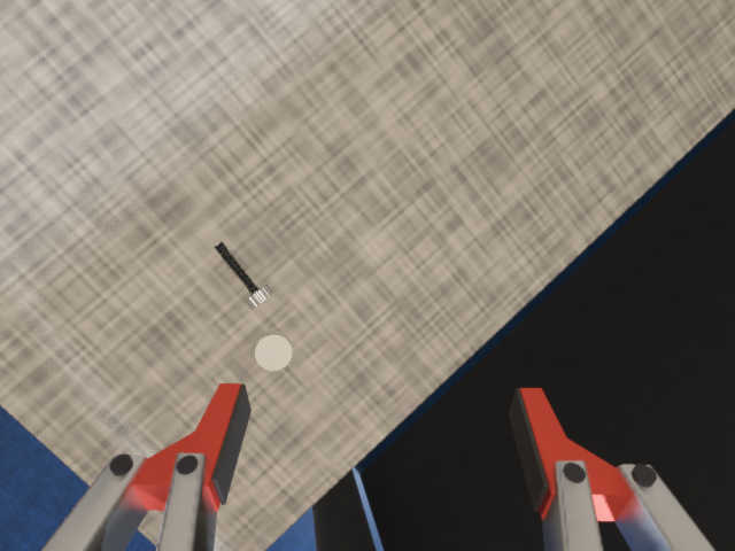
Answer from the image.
Which is at a greater distance from the camera, the spot at pixel x=515, y=413 or the bolt located at x=244, y=278?
A: the bolt located at x=244, y=278
B: the spot at pixel x=515, y=413
A: the bolt located at x=244, y=278
What's the camera depth reading for the spot at pixel x=430, y=338?
A: 36.2 centimetres
B: 25.3 centimetres
C: 17.7 centimetres
A: 36.2 centimetres
Compute the depth of the spot at pixel x=693, y=448 in camera coordinates.
A: 101.5 centimetres
B: 56.4 centimetres
B: 56.4 centimetres
Give me the depth of the cap located at x=273, y=350.
A: 32.4 centimetres
B: 12.5 centimetres
C: 20.2 centimetres
A: 32.4 centimetres
Could you estimate how far the spot at pixel x=32, y=454 is from the camera?
A: 203.6 centimetres
B: 21.1 centimetres
C: 95.6 centimetres
D: 44.9 centimetres
C: 95.6 centimetres
Please compute the straight-line distance between the spot at pixel x=693, y=448 and the cap located at x=273, y=350.
A: 54.4 centimetres
B: 92.5 centimetres
C: 31.9 centimetres
A: 54.4 centimetres
